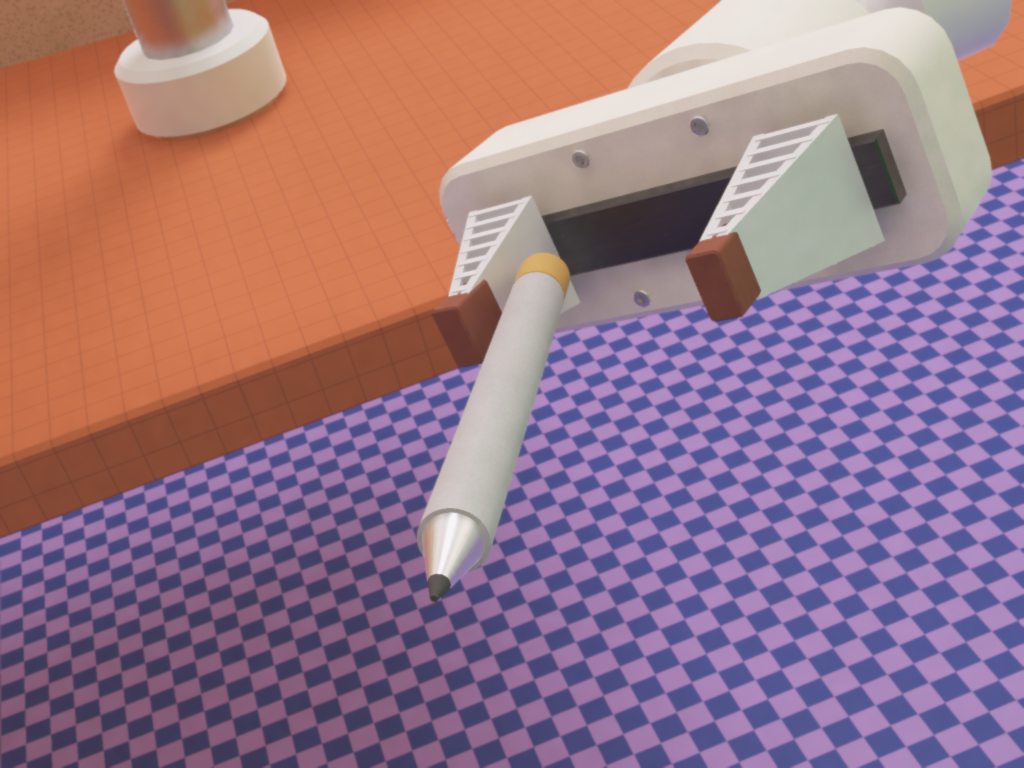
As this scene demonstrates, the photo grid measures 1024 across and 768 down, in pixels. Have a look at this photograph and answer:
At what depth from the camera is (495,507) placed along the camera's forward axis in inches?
9.77

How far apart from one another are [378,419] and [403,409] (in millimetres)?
37

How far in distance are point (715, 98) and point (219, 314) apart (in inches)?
10.11

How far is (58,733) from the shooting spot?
1.63 metres

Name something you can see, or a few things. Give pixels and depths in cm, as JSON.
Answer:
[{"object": "marker", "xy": [492, 428], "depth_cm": 26.7}]

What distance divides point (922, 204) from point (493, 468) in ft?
0.41

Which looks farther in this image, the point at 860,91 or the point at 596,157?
the point at 596,157

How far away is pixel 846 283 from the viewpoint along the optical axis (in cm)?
199.7

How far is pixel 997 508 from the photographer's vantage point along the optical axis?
1578 mm

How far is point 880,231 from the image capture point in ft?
1.05

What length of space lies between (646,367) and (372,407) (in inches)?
15.05

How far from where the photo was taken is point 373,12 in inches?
30.07

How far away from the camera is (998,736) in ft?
4.39

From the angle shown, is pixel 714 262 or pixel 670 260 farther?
pixel 670 260

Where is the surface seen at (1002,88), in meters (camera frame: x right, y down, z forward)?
(0.180, -0.108, 0.537)

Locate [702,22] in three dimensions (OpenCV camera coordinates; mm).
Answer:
(50, -95, 384)

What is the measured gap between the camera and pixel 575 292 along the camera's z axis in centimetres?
37.3

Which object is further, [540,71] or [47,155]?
[47,155]
